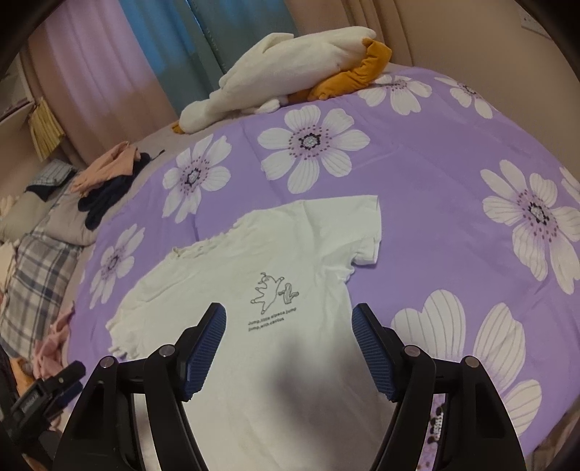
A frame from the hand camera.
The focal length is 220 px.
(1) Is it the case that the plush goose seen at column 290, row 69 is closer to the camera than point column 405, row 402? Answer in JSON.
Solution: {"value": false}
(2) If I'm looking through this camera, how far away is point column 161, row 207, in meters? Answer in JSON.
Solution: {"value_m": 0.526}
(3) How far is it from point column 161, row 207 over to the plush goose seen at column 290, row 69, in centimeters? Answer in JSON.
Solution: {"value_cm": 49.7}
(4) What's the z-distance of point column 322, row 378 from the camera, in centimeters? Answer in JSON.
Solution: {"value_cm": 19.0}
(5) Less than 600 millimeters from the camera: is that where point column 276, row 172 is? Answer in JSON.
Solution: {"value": true}
